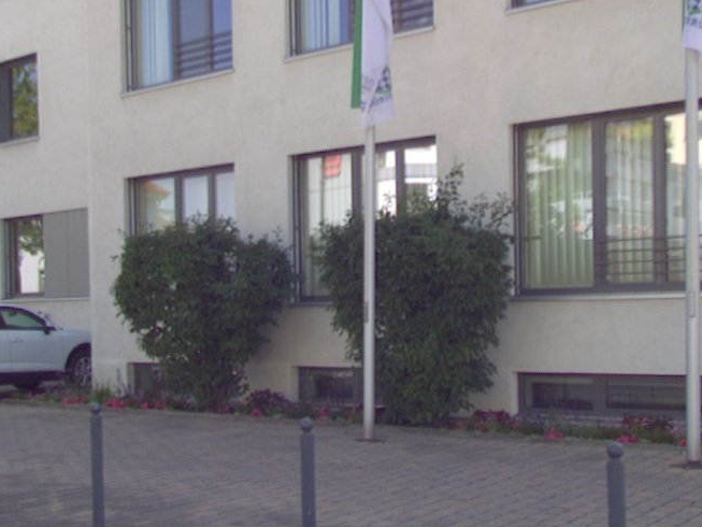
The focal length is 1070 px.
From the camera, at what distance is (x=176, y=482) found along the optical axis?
911 centimetres

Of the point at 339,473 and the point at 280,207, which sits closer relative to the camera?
the point at 339,473

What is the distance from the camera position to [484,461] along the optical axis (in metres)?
9.67

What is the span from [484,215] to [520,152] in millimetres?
1320

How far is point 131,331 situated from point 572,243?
23.3 feet

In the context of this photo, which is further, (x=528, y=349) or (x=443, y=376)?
(x=528, y=349)

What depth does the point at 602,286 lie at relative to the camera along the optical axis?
1202 cm

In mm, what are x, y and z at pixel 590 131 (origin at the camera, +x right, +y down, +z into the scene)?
(2719, -1442, 12452)

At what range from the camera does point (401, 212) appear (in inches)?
492

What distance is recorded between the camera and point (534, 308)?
1228 centimetres

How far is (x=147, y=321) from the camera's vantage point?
13301 millimetres

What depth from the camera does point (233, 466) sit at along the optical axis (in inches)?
394

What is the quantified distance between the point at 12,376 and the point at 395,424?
7.32 m

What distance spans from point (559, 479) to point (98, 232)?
1016 centimetres

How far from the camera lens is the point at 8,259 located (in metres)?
22.9

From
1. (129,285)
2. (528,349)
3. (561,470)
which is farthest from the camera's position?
(129,285)

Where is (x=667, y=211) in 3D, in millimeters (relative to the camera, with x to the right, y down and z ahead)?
(3351, -531, 11644)

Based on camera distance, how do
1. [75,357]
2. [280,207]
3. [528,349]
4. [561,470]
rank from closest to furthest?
[561,470]
[528,349]
[280,207]
[75,357]

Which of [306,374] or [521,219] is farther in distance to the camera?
[306,374]

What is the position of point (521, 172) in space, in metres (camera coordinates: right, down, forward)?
(1.98, -1.01, 12.66)

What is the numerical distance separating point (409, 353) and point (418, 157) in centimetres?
328

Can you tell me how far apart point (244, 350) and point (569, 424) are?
4292 mm

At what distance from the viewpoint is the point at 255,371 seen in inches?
584
